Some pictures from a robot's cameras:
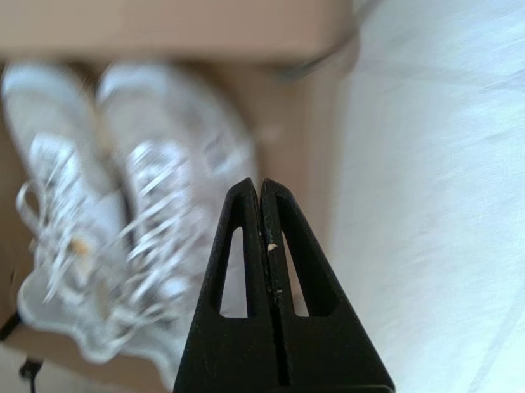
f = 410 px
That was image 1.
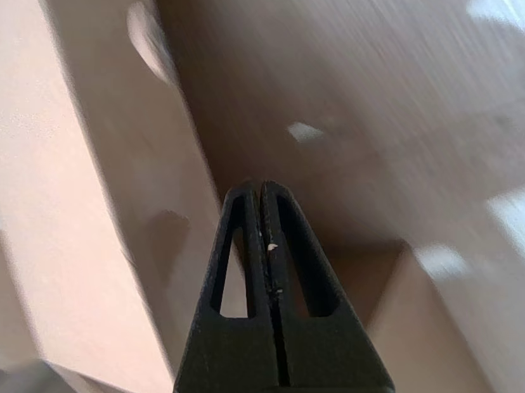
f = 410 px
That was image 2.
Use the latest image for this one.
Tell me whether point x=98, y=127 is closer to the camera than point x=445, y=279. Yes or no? Yes
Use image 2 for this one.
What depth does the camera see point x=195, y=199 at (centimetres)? 16.1 centimetres
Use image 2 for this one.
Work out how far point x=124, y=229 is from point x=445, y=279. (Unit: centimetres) 15.1 centimetres
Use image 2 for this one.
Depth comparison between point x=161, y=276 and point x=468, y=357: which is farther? Point x=468, y=357
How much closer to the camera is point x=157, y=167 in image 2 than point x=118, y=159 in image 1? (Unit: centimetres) 11.1 centimetres
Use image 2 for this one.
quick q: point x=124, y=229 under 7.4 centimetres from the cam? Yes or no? No
